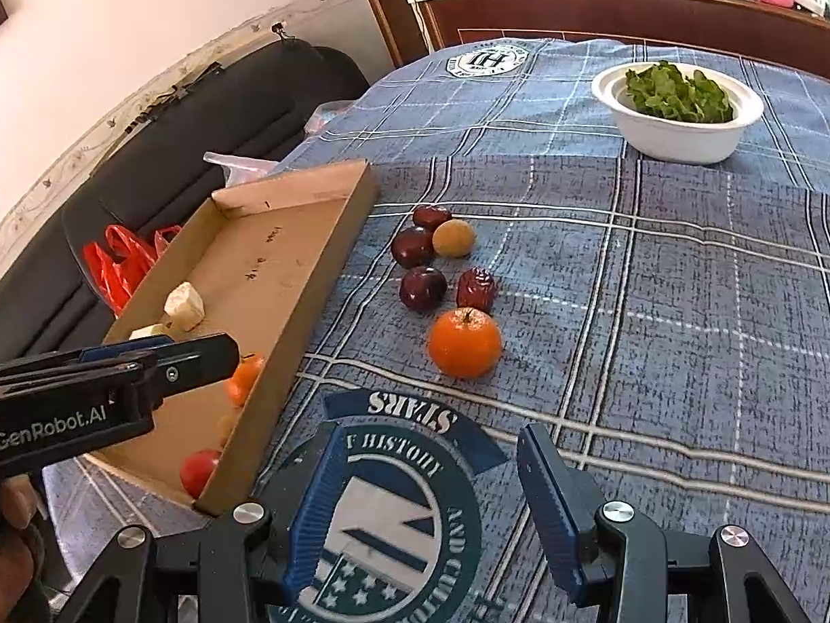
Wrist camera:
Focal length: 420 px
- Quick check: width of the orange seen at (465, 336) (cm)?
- I'd put it at 3.6 cm.
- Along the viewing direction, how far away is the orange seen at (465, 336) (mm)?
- 198 mm from the camera.
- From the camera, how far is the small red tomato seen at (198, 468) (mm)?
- Estimated at 188 mm.
